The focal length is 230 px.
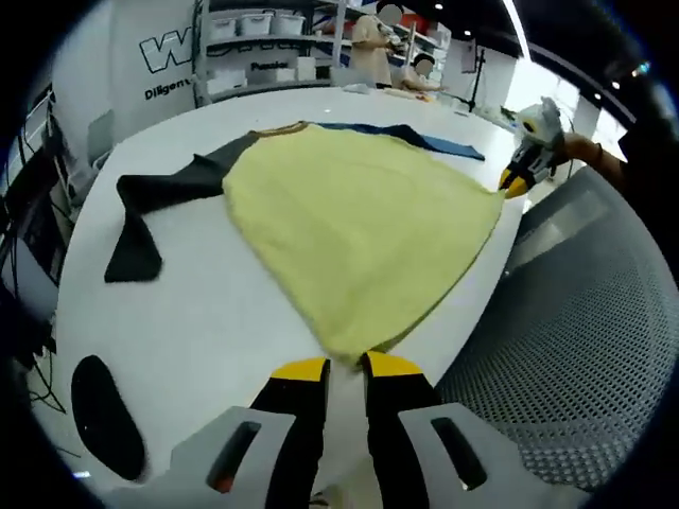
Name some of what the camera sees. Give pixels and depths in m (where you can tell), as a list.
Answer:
- lettered white wall panel (160,52)
- grey perforated mesh mat (595,317)
- white tabletop (203,308): 0.144 m

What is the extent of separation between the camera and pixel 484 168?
41.5 cm

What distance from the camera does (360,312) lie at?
0.516 ft

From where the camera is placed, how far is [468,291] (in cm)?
18.1

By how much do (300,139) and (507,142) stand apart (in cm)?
107.8

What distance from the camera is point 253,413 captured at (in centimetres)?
5.4

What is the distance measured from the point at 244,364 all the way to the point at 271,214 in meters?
0.15

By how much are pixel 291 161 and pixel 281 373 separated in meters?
0.29

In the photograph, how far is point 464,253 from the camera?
0.21 meters

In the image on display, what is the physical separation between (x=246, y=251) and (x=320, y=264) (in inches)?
2.66

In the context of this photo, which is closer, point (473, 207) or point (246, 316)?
point (246, 316)

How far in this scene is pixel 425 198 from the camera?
26.9 centimetres

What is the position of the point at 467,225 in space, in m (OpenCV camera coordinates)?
(0.150, -0.035, 0.245)

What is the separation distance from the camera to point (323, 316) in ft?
0.50

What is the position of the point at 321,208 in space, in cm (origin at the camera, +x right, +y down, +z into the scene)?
(-2.4, -4.8, 23.1)

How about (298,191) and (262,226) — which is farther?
(298,191)

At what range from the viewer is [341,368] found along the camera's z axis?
0.428 ft
